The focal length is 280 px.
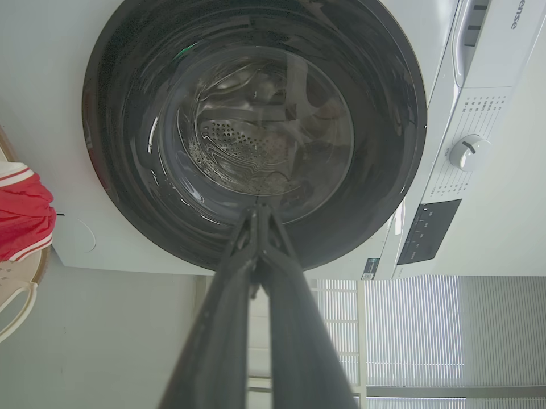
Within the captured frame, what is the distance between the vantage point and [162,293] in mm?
1229

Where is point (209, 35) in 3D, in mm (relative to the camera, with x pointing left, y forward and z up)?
(82, 343, 216)

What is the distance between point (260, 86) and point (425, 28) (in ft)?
0.760

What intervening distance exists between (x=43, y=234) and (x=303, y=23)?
1.598 ft

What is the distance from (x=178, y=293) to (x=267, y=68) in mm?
1278

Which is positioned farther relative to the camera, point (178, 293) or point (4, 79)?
point (178, 293)

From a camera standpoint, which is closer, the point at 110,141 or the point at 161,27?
the point at 161,27

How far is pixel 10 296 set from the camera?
386mm

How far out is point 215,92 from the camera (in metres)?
0.441

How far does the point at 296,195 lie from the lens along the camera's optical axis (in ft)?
1.685

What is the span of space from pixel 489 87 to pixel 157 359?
1.412 m

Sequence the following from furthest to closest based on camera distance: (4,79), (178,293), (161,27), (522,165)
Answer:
(178,293) → (522,165) → (4,79) → (161,27)

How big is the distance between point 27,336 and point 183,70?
2.116 ft

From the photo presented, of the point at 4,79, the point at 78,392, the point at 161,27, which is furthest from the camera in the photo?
the point at 78,392

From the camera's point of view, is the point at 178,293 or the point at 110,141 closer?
the point at 110,141

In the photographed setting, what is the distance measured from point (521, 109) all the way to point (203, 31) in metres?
0.487

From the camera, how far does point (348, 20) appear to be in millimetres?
317

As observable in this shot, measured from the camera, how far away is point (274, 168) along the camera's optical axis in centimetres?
51.4

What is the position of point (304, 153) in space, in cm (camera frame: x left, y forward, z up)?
(-5.3, 47.8, 8.9)

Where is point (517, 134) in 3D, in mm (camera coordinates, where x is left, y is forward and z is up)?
(-402, 451, 114)

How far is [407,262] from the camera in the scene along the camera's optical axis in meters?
0.587

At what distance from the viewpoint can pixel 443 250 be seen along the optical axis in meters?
0.596

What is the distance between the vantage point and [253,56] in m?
0.386
